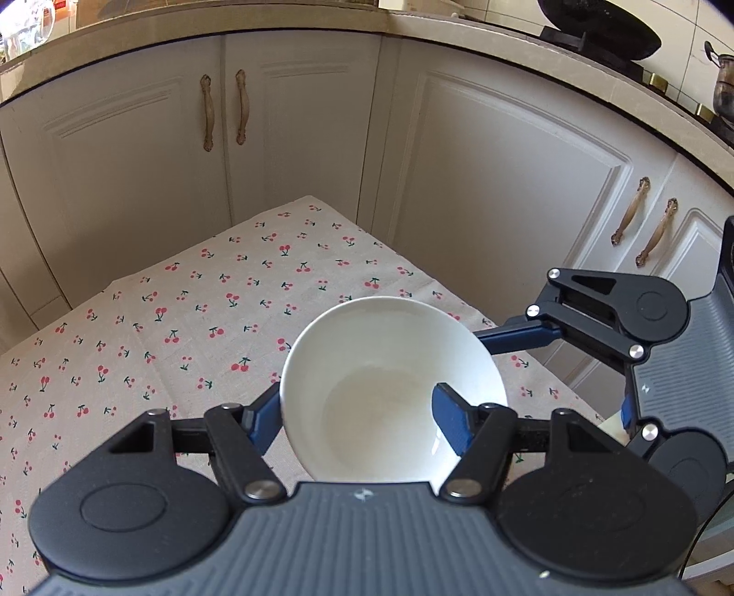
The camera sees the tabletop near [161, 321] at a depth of 28.3 centimetres.
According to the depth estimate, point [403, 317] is 18.6 centimetres from the camera.
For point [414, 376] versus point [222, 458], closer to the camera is point [222, 458].
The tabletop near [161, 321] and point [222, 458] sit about 26.6 centimetres from each other.
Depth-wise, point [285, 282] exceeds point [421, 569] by 30.1 centimetres.
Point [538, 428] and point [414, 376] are 10.6 centimetres apart.
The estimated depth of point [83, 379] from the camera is 22.7 centimetres.
